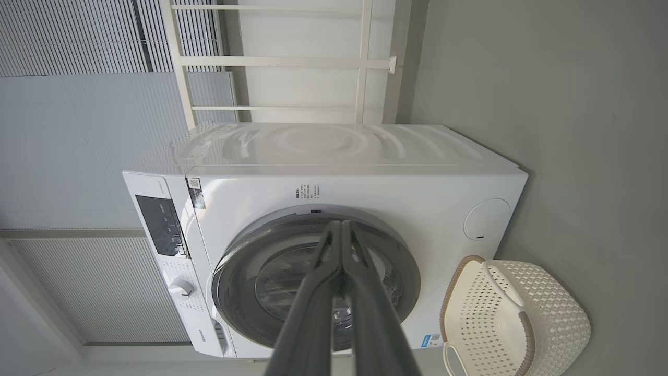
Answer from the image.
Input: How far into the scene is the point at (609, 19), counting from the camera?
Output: 0.269 m.
